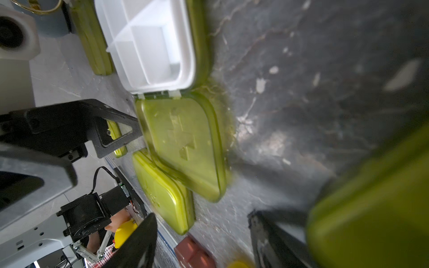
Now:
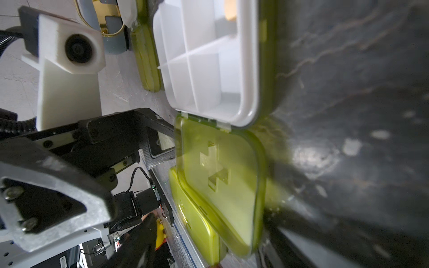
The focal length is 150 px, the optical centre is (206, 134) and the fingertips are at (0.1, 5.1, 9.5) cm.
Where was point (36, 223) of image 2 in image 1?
out of view
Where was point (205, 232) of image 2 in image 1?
[171, 204]
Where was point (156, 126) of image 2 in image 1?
[106, 115]
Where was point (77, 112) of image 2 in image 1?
[7, 103]
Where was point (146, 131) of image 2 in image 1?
[94, 121]
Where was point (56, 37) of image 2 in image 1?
out of view
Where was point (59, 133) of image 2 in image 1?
out of view
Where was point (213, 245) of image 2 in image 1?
[181, 212]
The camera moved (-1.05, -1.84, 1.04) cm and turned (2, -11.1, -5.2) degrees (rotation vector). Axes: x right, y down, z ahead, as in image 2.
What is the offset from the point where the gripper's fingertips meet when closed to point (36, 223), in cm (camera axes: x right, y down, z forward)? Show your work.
Match in image 1: out of view, so can't triangulate
Depth by eye ≈ 9.7 cm
Right of the camera ≈ -11.0 cm
Down from the camera ≈ 5.4 cm
Offset = (right, down, depth) - fingertips = (-11.0, 5.4, 9.7) - (0.1, 5.1, 9.5) = (-11.1, 0.3, 0.2) cm
Between the fingers? no
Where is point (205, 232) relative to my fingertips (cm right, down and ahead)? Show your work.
Match in image 1: (171, 204)
Lens distortion: small
With the camera's turn undone = (171, 204) rotated by (-2, 11.1, 5.2) degrees = (194, 206)
Shift in y = 206 - 232 = -26 px
Pixels from centre = 206 - 134 = 72 px
Depth = (focal length * move down - pixels from centre * move ahead) / shift = (150 * (-1.84) - 72 * 1.04) / (-26) = (-276 - 74.88) / (-26) = -350.88 / (-26) = 13.5 cm
Right of the camera ≈ -0.2 cm
Down from the camera ≈ 8.2 cm
Offset = (right, down, depth) - fingertips = (-0.2, 8.2, 13.5) - (0.1, 5.1, 9.5) = (-0.3, 3.1, 4.0) cm
Between the fingers? no
